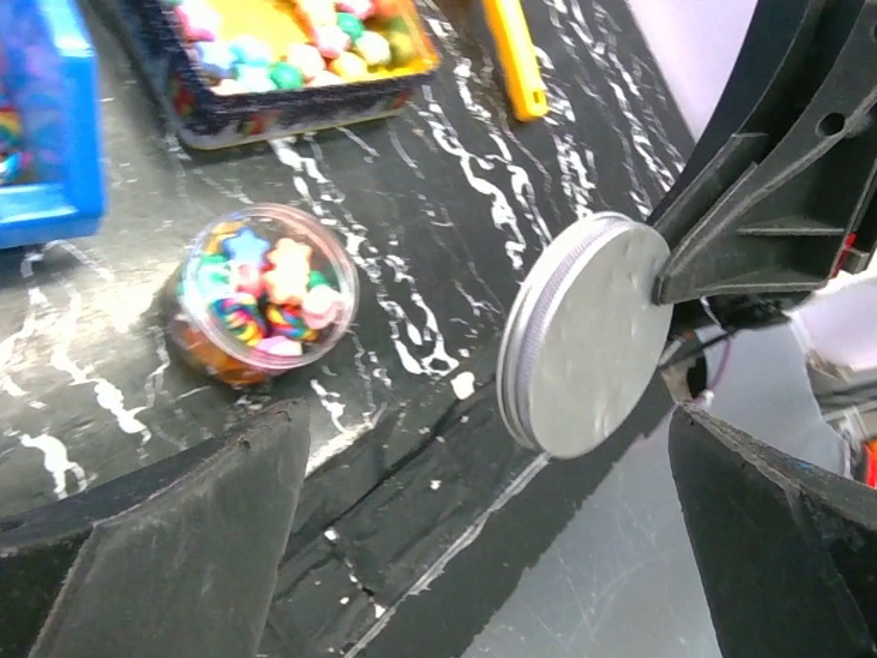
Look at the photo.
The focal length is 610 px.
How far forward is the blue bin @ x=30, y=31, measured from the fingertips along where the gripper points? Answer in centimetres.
roughly 15.2 cm
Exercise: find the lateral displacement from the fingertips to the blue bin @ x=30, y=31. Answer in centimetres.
17.2 cm left
